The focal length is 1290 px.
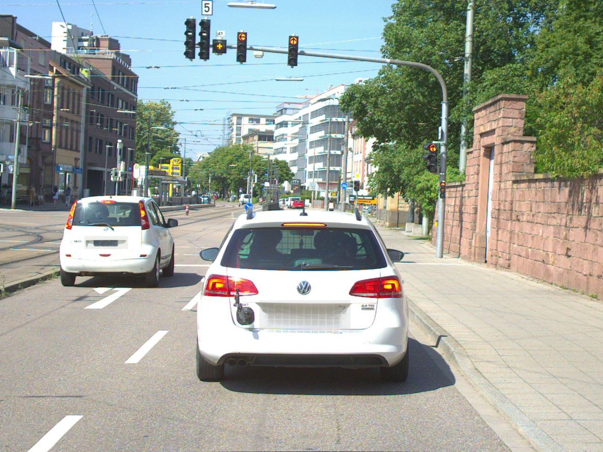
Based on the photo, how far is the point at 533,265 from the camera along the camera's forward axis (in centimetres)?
2592

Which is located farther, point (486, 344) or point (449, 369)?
point (486, 344)

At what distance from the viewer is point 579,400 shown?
9.96 metres

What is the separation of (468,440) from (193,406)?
237 centimetres

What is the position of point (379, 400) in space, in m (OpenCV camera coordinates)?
(0.61, 1.37, 10.19)

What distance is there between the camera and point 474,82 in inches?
1821

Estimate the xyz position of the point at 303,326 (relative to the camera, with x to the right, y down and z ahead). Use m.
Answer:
(0.02, 0.76, 9.83)

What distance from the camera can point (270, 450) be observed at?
26.4ft

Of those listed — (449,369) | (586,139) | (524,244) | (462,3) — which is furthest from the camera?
(462,3)

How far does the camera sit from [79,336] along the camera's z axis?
14654 millimetres

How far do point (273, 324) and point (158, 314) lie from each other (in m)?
7.92

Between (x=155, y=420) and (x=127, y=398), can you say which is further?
(x=127, y=398)

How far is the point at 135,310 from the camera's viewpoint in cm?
1795

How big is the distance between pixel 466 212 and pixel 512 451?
98.2ft

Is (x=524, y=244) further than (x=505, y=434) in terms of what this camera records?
Yes

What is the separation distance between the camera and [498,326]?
49.2 feet

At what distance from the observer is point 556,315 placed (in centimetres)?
1675

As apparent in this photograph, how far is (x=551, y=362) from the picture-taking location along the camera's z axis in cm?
1221

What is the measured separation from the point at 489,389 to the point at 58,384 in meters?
3.60

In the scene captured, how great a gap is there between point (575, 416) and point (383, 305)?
63.8 inches

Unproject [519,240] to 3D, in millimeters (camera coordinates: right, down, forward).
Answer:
(4601, 301, 27158)

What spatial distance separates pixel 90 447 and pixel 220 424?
1.12m

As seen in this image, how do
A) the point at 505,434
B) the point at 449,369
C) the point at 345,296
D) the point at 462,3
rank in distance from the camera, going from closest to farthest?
the point at 505,434
the point at 345,296
the point at 449,369
the point at 462,3
